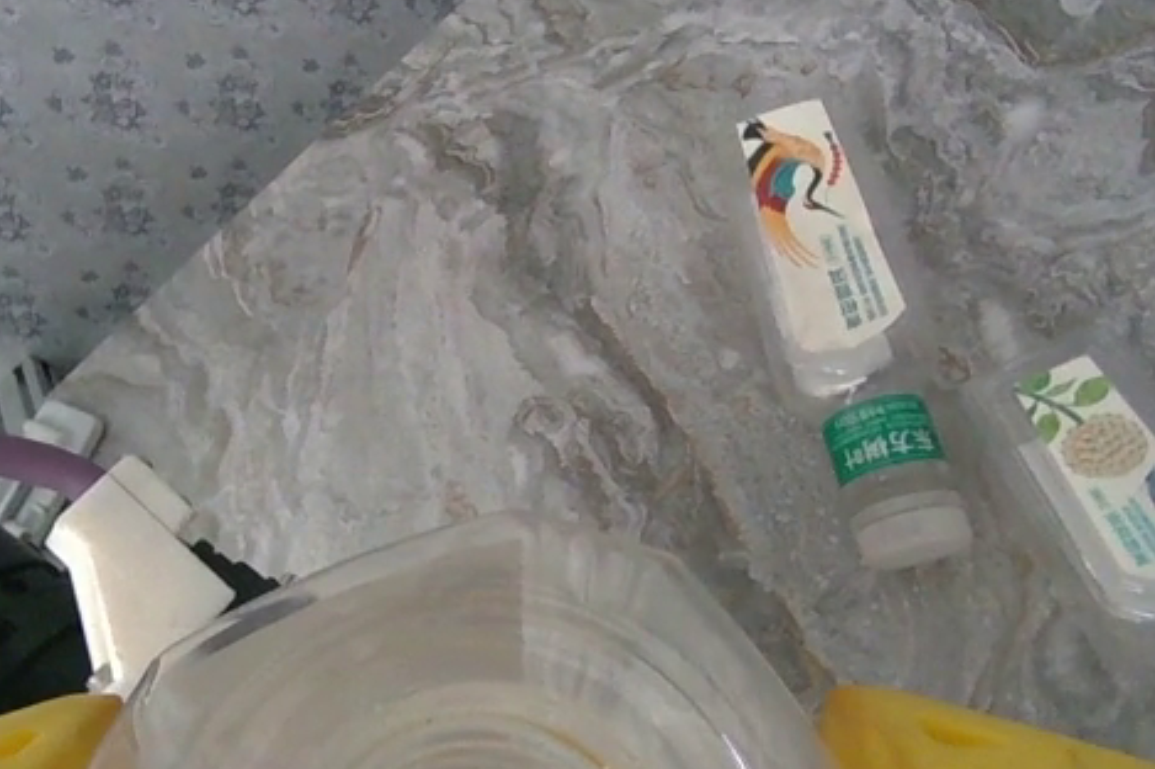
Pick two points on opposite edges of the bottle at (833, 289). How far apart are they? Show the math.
Real size ≈ 20.1 cm
Endpoints: (789, 103), (900, 568)
Size in pixels = √((900 − 789)² + (568 − 103)²) = 478 px
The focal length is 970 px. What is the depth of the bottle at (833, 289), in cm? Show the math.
Distance from the camera = focal length × real size ÷ size in pixels = 970 × 20.1 ÷ 478 = 40.8 cm
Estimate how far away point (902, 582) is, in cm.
37.7
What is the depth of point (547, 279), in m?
0.529
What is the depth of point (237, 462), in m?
0.583
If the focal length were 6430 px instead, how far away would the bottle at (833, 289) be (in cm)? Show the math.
Distance from the camera = focal length × real size ÷ size in pixels = 6430 × 20.1 ÷ 478 = 270.4 cm
